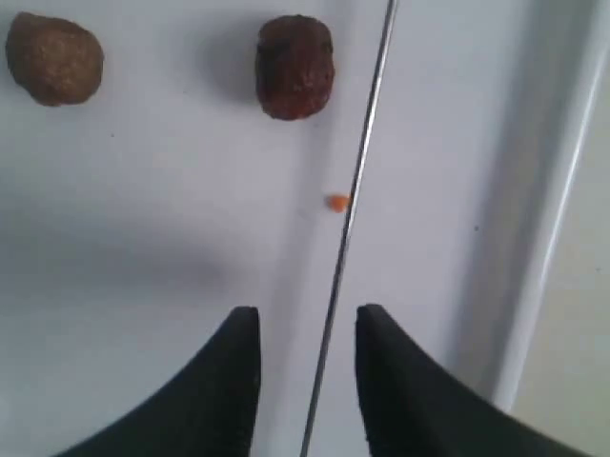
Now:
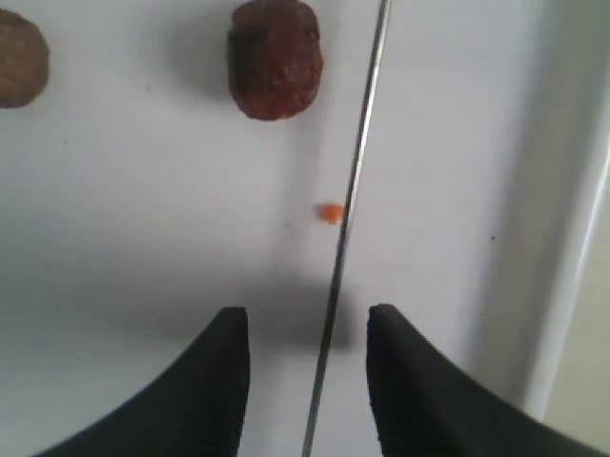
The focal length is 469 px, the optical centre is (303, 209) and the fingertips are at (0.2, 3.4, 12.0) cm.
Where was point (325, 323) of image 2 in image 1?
[327, 315]
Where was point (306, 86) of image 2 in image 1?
[320, 91]
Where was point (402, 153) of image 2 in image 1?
[400, 153]
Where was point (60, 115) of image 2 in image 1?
[110, 112]
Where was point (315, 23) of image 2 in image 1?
[329, 39]
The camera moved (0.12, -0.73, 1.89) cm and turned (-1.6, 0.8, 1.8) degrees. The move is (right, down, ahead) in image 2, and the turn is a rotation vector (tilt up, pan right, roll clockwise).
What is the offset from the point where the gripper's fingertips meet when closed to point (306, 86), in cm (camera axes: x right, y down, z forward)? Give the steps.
In image 1: (320, 91)
Lens distortion: small
Corrected for the turn = (320, 91) rotated by (1.6, -0.8, -1.8) degrees = (310, 77)
Shift in y = 77 − 86 = -9 px, too small to triangulate
Depth ≈ 10.1 cm
Right of the camera = (x − centre x) × depth / focal length = (306 − 303) × 10.1 / 469 = 0.1 cm
Down from the camera = (y − centre y) × depth / focal length = (86 − 209) × 10.1 / 469 = -2.6 cm
From the fingertips = (right, down, depth) − fingertips = (0.1, -2.6, 10.1) − (0.2, 3.4, 12.0) = (-0.1, -6.0, -1.9) cm
Would closing now pinch that exact spot? no
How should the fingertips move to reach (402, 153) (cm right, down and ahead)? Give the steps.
In image 1: (400, 153)
Lens distortion: small
Corrected for the turn = (400, 153) rotated by (1.6, -0.8, -1.8) degrees = (392, 137)
Shift in y = 137 − 153 = -16 px
Pixels from centre = 137 − 209 = -72 px
Depth = (focal length × move down − pixels from centre × move ahead) / shift = (469 × (-0.73) − (-72) × 1.89) / (-16) = (-342.37 − (-136.08)) / (-16) = -206.29 / (-16) = 12.9 cm
Right of the camera = (x − centre x) × depth / focal length = (402 − 303) × 12.9 / 469 = 2.7 cm
Down from the camera = (y − centre y) × depth / focal length = (153 − 209) × 12.9 / 469 = -1.5 cm
From the fingertips = (right, down, depth) − fingertips = (2.7, -1.5, 12.9) − (0.2, 3.4, 12.0) = (2.5, -4.9, 0.9) cm
Would closing now pinch that exact spot? no
